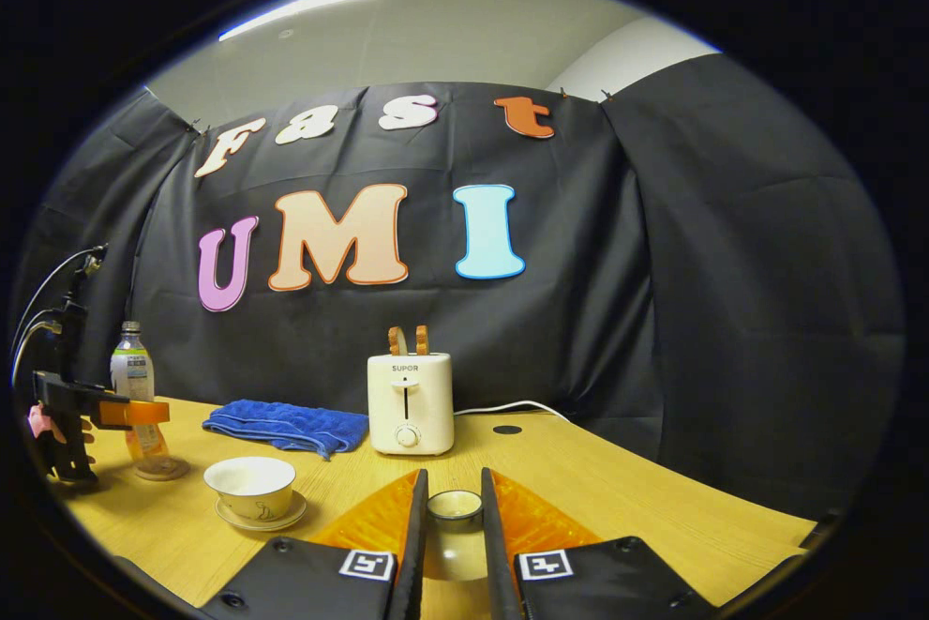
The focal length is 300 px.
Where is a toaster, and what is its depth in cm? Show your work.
Pixel: (411, 403)
Opposite edges: (369, 406), (452, 403)
Apparent size = sqrt((452 - 369)^2 + (406 - 403)^2) = 83 px
True size: about 12.9 cm
Distance = focal length * true size / apparent size = 300 * 12.9 / 83 = 46.6 cm
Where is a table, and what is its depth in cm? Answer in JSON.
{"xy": [608, 495], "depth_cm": 26.5}
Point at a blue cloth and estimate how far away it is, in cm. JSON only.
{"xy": [286, 423], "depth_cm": 46.7}
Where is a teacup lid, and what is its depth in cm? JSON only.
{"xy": [455, 507], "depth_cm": 11.3}
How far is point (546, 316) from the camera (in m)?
0.701
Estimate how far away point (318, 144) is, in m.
0.709
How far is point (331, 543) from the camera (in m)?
0.066
